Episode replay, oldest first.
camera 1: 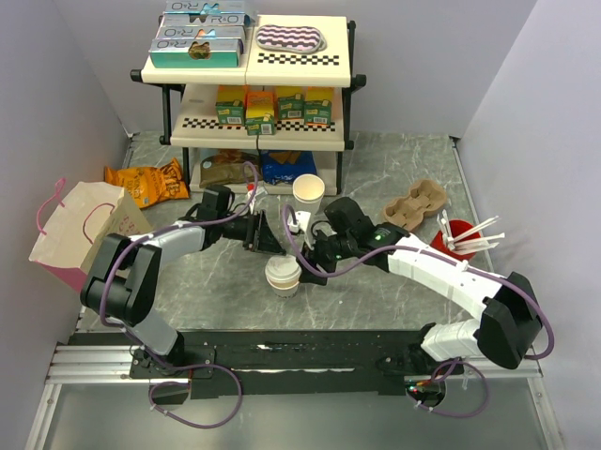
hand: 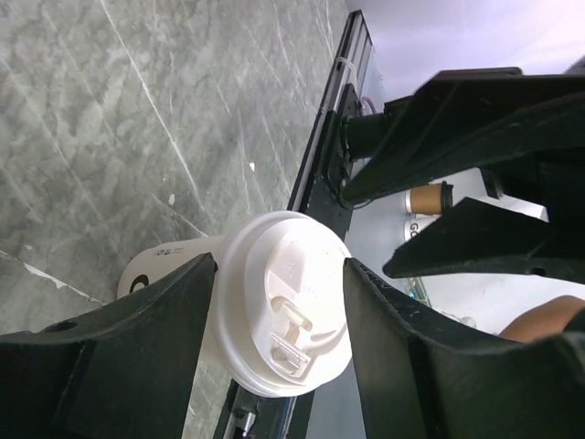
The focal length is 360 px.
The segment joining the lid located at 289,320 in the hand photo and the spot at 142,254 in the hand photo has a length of 11.6cm.
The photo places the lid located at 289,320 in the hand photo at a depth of 16.1cm.
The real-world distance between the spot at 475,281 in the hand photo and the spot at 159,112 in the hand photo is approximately 105.4cm.
